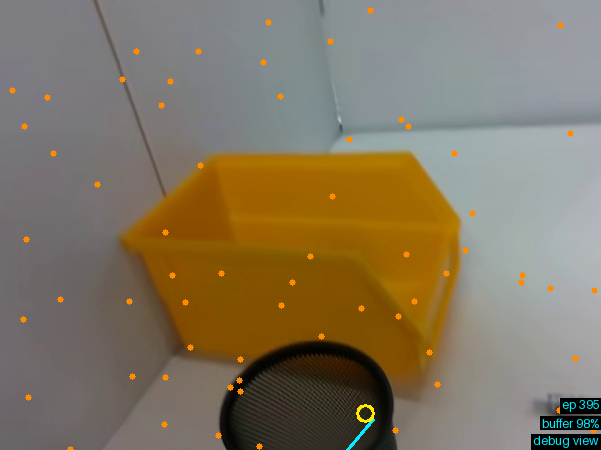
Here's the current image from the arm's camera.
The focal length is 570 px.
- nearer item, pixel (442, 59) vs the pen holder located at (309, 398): The pen holder located at (309, 398)
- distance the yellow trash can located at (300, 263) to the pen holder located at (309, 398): 0.083 m
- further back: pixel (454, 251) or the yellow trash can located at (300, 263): Pixel (454, 251)
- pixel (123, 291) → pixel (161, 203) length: 0.073 m
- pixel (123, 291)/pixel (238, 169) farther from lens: Pixel (238, 169)
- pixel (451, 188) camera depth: 0.620 m
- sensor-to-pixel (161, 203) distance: 0.446 m
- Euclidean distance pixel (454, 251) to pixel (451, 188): 0.189 m
